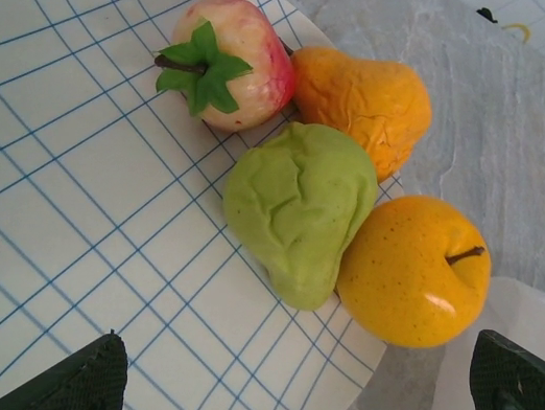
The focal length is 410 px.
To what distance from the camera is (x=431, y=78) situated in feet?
1.188

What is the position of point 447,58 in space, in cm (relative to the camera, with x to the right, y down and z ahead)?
(17.0, -14.2, 39.0)

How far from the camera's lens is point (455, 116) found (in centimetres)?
37.4

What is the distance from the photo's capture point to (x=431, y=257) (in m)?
0.184

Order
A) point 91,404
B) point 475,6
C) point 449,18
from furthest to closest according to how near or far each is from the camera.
point 475,6
point 449,18
point 91,404

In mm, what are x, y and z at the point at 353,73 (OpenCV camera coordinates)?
(41, -67, 207)

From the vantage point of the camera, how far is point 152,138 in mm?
190

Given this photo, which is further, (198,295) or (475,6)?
(475,6)

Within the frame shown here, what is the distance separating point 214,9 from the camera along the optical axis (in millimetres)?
168

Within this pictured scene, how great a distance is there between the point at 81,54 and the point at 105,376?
0.471 feet

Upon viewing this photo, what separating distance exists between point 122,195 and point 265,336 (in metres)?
0.095

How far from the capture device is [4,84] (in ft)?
0.520

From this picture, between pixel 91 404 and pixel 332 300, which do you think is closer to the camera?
pixel 91 404

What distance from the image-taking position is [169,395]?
16.9cm

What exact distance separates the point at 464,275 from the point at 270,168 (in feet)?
0.365

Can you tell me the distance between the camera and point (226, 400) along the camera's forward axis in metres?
0.182

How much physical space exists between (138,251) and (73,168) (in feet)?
0.137

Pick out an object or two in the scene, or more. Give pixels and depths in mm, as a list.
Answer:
- red apple (230, 62): 166 mm
- yellow apple (413, 271): 182 mm
- green pear (297, 206): 161 mm
